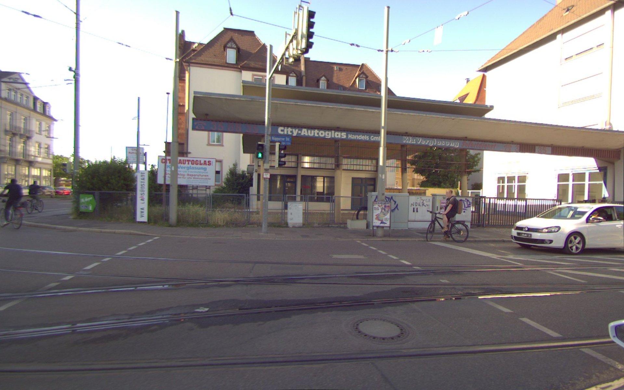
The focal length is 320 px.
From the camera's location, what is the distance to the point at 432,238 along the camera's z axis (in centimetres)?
1087

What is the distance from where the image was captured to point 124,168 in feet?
50.5

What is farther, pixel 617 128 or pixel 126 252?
pixel 617 128

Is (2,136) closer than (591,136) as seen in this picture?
No

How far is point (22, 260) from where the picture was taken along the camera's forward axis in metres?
5.86

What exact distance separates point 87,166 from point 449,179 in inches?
1350

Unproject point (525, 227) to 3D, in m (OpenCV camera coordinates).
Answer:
(6.39, 0.89, 9.69)

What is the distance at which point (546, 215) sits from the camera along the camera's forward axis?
971 centimetres

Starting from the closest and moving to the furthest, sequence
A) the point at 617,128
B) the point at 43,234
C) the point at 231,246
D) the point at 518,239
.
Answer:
the point at 231,246 → the point at 43,234 → the point at 518,239 → the point at 617,128

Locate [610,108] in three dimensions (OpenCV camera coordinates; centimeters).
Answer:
(1732, -499, 1870)

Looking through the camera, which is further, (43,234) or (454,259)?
(43,234)

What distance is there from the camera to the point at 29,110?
53566 millimetres

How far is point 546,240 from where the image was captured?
9201 mm

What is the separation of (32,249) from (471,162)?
3972cm

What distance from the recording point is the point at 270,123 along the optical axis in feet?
45.3

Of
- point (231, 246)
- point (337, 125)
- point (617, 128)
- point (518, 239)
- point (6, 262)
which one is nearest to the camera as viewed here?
point (6, 262)

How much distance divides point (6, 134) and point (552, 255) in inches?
2672

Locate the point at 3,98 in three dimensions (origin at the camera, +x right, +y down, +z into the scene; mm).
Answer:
(-46467, -14194, 47836)

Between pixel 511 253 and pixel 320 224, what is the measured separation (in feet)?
22.5

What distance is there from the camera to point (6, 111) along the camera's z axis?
48923mm

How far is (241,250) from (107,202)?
9.87 m

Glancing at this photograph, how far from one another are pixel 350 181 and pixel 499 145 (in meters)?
11.9

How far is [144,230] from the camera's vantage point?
10.7 m
